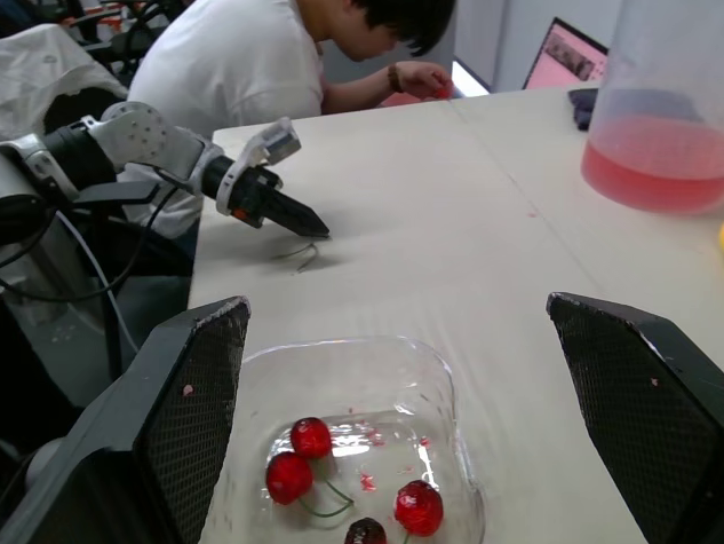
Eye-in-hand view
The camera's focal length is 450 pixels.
| point-to-point distance the point at (141, 110)–the point at (611, 444) (millimeters) | 478 |
| depth at the point at (355, 315) (millimeters) | 420 |
| camera range to the point at (178, 84) (millimeters) | 800 |
| extra depth of the point at (141, 110) over the point at (185, 464) (millimeters) | 368 |
